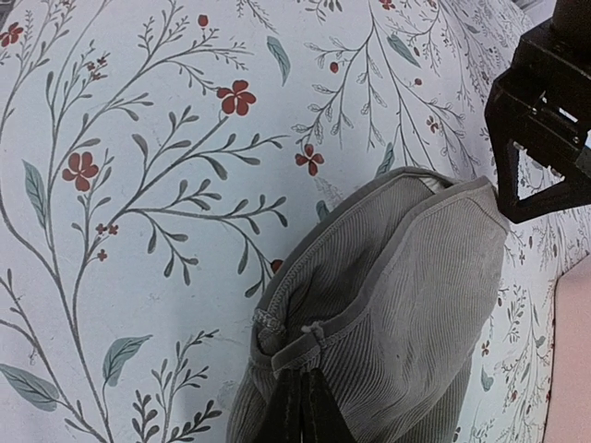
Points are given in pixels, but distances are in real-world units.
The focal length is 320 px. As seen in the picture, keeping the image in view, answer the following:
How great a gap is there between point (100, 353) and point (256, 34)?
0.169 meters

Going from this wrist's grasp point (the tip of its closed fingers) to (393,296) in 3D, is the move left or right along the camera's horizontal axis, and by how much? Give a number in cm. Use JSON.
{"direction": "right", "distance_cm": 4.1}

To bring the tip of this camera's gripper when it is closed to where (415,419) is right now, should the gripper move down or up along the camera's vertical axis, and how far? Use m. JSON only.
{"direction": "down", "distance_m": 0.050}

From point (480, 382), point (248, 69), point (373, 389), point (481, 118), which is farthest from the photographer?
point (481, 118)

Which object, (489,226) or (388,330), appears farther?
(489,226)

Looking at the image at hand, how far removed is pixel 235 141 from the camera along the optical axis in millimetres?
136

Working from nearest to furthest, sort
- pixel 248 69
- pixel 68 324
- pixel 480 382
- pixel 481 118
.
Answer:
pixel 68 324 → pixel 248 69 → pixel 480 382 → pixel 481 118

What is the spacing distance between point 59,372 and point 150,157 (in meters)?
0.098

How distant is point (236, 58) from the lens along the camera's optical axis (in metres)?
0.142

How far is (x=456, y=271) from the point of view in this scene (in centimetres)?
15.5

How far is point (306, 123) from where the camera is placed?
0.152 meters

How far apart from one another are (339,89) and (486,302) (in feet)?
0.513

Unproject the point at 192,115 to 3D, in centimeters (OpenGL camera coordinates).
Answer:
(-4.6, 4.6, -12.9)

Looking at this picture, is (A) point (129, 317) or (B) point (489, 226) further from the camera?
(B) point (489, 226)

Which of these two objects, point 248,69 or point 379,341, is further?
point 248,69

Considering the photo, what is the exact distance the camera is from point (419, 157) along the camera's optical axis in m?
0.183

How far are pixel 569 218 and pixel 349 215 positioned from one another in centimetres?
36.5

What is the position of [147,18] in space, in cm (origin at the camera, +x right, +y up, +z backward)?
(-7.6, 10.1, -12.4)

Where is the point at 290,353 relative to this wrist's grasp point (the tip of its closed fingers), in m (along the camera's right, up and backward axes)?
(-0.004, 0.007, -0.007)

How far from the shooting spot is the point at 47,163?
100mm

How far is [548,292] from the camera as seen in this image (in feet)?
0.819

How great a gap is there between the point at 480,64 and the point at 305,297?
286mm

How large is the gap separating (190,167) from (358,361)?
104mm

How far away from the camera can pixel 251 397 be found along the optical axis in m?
0.116

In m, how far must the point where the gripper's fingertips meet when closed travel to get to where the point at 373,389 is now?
0.043

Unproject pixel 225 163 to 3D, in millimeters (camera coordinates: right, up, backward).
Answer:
(-31, 24, -133)

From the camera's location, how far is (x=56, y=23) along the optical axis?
0.340 ft
